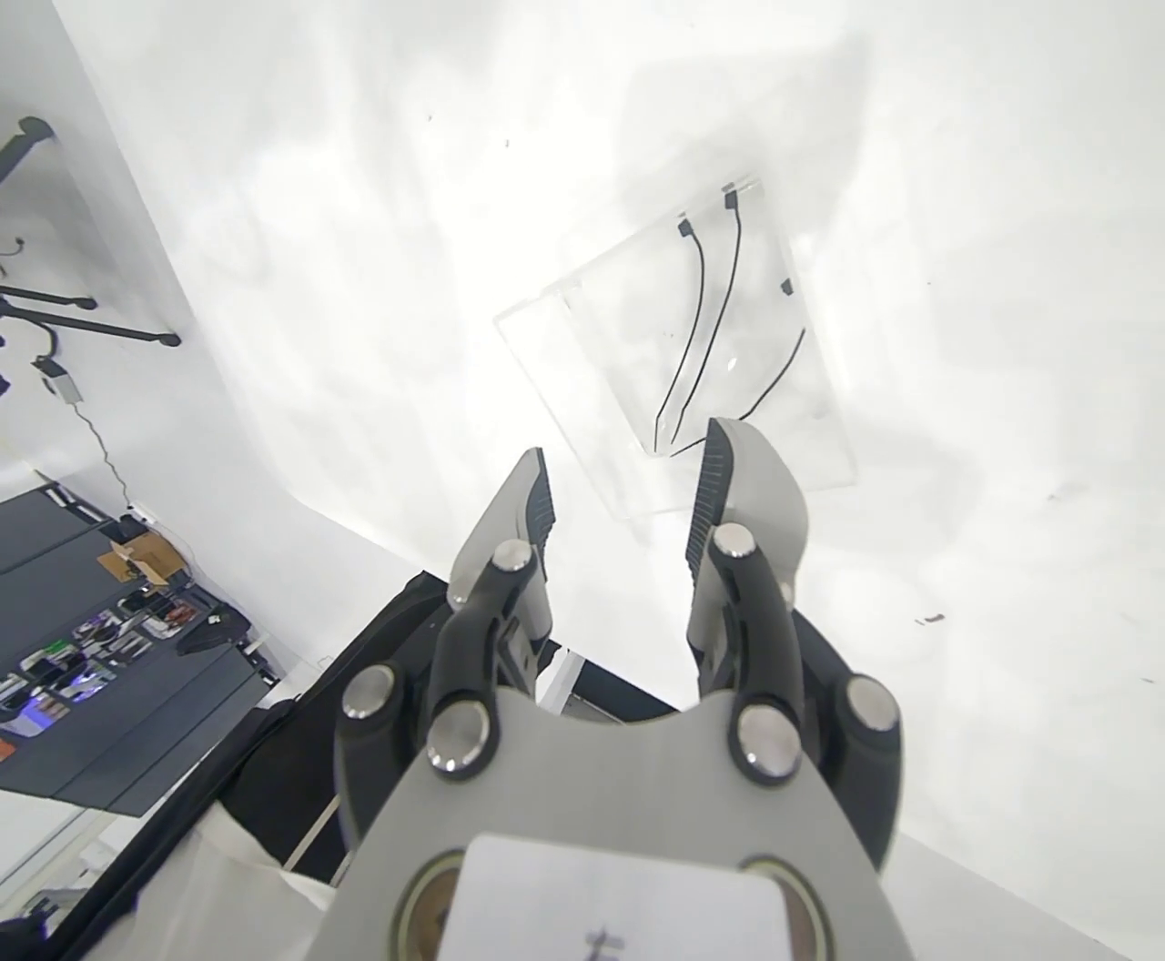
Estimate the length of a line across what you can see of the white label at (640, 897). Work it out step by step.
Physical span ≈ 3.8 cm
Edge pixels: (455, 897), (782, 897)
Span in the image = 782 - 455 = 327 px
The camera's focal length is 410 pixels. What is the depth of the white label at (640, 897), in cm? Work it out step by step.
Distance from the camera = focal length × physical span / span in the image = 410 × 3.8 / 327 = 4.8 cm
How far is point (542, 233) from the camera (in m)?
0.158
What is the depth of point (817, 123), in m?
0.114
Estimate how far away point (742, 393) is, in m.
0.162
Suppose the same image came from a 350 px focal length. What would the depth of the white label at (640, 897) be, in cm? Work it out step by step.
Distance from the camera = focal length × physical span / span in the image = 350 × 3.8 / 327 = 4.1 cm
